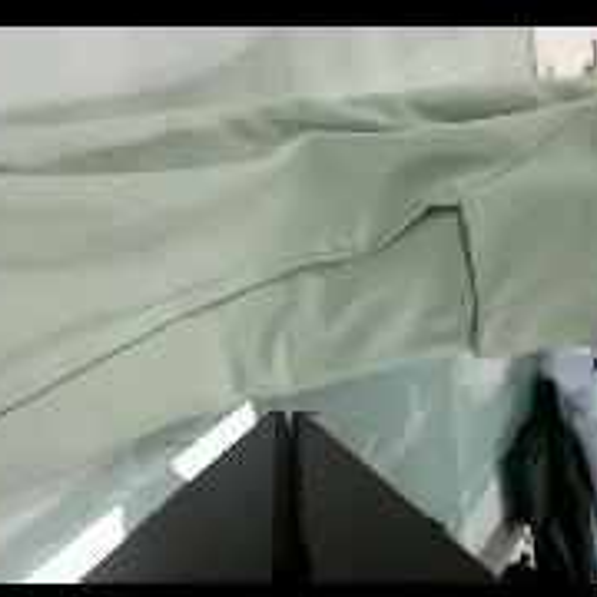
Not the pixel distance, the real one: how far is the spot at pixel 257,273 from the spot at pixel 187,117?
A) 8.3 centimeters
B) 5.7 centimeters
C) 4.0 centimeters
A
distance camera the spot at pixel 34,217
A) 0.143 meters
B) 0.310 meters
B
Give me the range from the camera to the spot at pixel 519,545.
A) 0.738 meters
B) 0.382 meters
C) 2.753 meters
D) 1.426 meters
A
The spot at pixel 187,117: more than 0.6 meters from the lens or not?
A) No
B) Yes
A
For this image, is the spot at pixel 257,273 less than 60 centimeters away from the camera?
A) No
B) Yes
B
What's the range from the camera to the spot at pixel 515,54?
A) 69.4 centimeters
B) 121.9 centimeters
A
